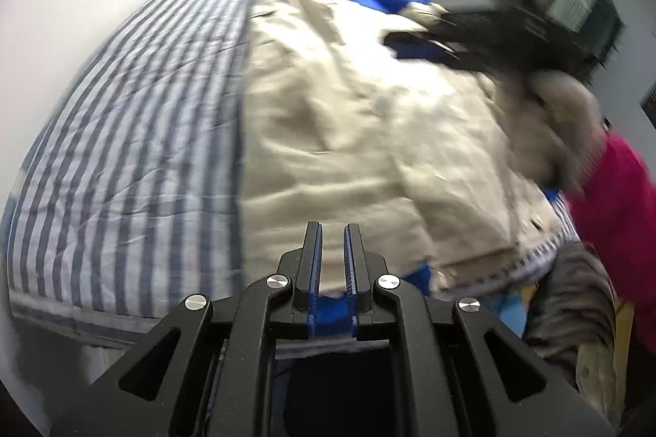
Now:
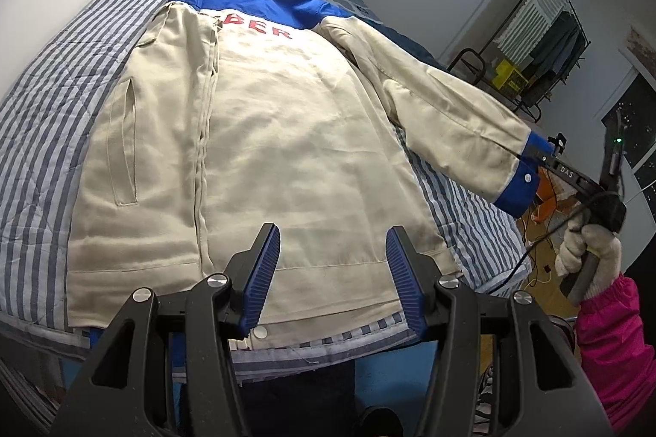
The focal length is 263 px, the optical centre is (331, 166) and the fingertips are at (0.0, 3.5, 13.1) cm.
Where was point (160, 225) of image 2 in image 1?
[362, 170]
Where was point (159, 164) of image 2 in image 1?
[333, 116]
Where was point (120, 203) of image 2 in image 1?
[313, 151]
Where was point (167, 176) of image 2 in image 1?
[346, 129]
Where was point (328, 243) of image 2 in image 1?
[481, 191]
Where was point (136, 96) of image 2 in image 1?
[288, 56]
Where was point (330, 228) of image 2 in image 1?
[479, 180]
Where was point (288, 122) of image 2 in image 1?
[421, 92]
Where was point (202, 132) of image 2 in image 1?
[362, 93]
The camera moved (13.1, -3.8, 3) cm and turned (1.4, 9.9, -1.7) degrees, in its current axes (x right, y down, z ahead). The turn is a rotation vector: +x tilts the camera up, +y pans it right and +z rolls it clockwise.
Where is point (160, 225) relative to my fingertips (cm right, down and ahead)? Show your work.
In image 1: (362, 170)
Lens distortion: too large to triangulate
Depth ≈ 19.6 cm
Right of the camera ≈ -15.3 cm
Down from the camera ≈ 5.3 cm
Offset = (right, down, depth) - fingertips = (-15.3, 5.3, 19.6) - (0.0, 3.5, 13.1) = (-15.3, 1.8, 6.5) cm
Between the fingers? no
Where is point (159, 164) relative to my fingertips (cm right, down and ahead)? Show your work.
In image 1: (333, 116)
Lens distortion: too large to triangulate
Depth ≈ 21.7 cm
Right of the camera ≈ -16.8 cm
Down from the camera ≈ -0.2 cm
Offset = (right, down, depth) - fingertips = (-16.8, -0.2, 21.7) - (0.0, 3.5, 13.1) = (-16.8, -3.7, 8.6) cm
Between the fingers? no
